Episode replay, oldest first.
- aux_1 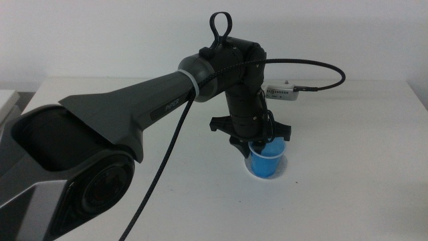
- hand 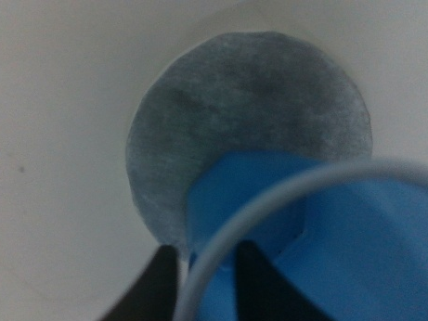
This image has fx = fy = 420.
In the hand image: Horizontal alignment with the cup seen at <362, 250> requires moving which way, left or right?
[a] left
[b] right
[b] right
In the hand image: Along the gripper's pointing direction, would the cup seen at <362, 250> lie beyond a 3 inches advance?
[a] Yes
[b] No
[b] No
